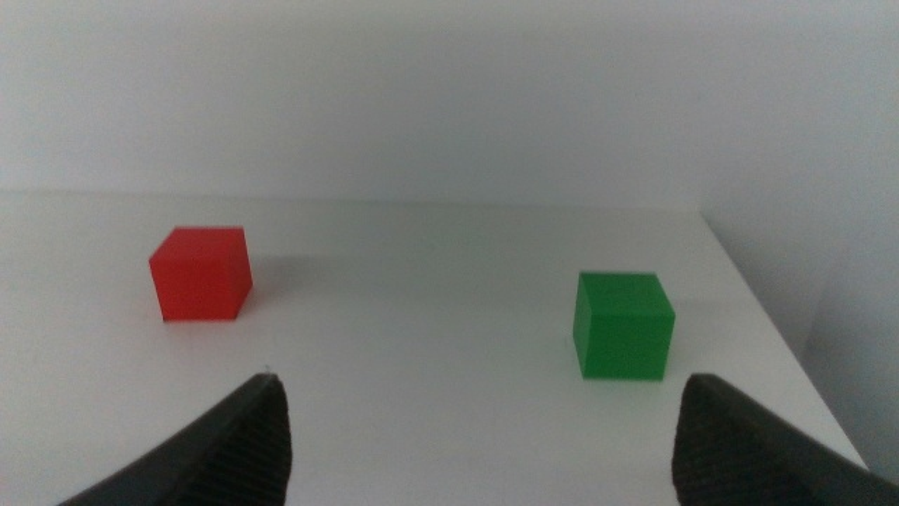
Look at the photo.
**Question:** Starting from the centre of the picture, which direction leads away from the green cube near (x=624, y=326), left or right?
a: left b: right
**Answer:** a

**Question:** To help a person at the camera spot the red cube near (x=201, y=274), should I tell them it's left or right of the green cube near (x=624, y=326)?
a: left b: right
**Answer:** a

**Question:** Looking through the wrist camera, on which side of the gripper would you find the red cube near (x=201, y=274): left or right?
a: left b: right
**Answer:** a

